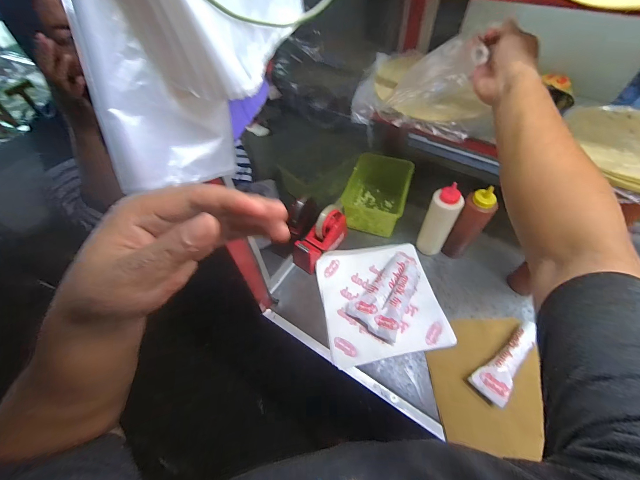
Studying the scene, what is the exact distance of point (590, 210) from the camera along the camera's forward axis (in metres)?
0.291

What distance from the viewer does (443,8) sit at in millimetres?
602

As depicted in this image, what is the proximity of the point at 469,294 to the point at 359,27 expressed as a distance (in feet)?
2.243

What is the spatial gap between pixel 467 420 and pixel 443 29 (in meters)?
0.815

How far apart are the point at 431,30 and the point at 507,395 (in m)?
0.771

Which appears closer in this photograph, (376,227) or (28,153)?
(376,227)

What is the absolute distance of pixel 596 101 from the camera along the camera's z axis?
561 millimetres

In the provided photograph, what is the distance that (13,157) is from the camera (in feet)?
3.185

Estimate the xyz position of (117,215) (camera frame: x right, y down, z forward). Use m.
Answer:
(-0.127, -0.015, 0.174)

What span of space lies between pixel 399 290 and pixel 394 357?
137 millimetres

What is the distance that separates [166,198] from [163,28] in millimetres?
113

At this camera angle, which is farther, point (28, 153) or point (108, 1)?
point (28, 153)

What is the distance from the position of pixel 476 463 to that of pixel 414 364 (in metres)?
0.312

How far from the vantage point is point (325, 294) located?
0.641m

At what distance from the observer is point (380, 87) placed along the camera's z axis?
0.595 m

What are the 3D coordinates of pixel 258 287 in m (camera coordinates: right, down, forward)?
(-0.119, 0.094, 0.539)

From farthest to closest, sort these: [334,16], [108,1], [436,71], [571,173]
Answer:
1. [334,16]
2. [436,71]
3. [571,173]
4. [108,1]

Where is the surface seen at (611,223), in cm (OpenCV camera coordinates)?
(29.7, -1.6, 28.3)

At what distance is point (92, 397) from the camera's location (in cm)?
24.8

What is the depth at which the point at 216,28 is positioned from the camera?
18.9 centimetres

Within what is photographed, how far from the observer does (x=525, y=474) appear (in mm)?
204

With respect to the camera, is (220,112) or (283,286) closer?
(220,112)

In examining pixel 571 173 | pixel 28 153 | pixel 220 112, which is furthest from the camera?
pixel 28 153
